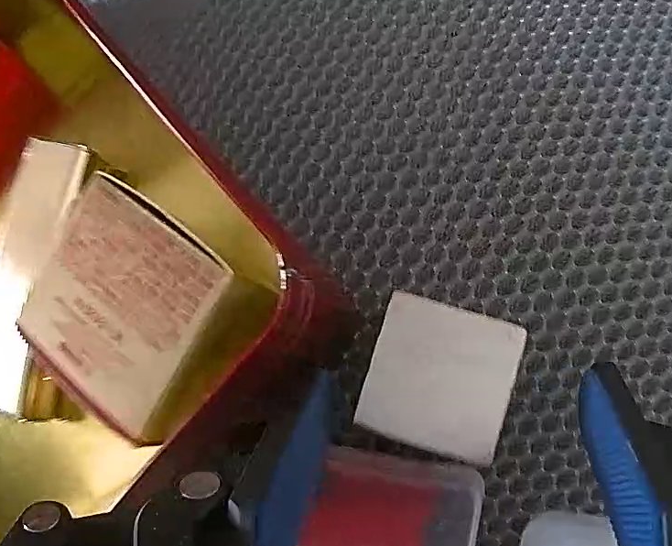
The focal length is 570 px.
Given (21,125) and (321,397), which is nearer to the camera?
(321,397)

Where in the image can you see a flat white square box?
(441,387)

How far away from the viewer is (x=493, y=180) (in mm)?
143

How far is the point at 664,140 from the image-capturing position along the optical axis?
135mm

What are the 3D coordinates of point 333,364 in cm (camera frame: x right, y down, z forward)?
(-0.1, 2.3, 14.5)

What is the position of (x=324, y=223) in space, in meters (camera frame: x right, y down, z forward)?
(-0.003, -0.013, 0.152)

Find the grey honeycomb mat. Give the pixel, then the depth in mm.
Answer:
[597, 20], 143 mm

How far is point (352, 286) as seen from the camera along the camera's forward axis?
147 millimetres

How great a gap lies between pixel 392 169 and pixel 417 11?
52mm

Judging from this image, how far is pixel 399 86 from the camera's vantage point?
153mm

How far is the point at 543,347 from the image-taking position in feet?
0.443

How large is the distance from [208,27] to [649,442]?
0.171m

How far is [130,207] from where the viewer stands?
113 millimetres

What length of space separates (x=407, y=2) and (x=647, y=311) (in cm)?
11.4

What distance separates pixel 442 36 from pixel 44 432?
0.581ft

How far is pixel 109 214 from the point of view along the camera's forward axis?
0.114 m

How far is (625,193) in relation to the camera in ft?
0.442

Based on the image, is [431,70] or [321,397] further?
[431,70]
